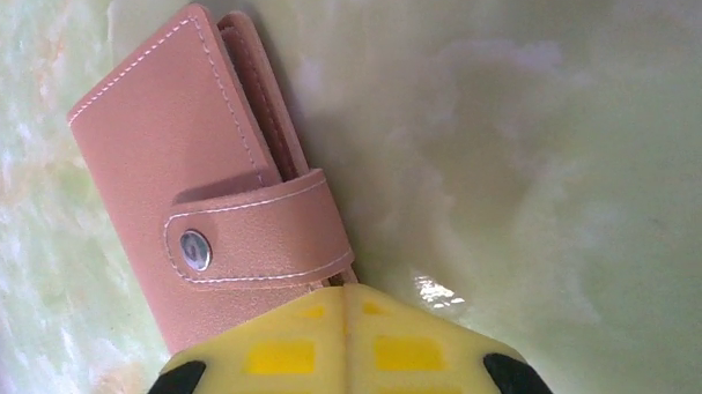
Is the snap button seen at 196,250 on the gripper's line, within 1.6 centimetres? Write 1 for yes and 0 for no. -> 0
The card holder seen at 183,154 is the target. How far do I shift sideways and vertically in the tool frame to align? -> It's 37 millimetres to the left and 23 millimetres up.
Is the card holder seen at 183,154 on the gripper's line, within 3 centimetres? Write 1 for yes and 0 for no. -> 0
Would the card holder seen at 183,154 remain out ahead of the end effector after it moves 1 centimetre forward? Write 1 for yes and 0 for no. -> 1
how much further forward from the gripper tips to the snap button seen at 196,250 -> Looks like 14 millimetres.
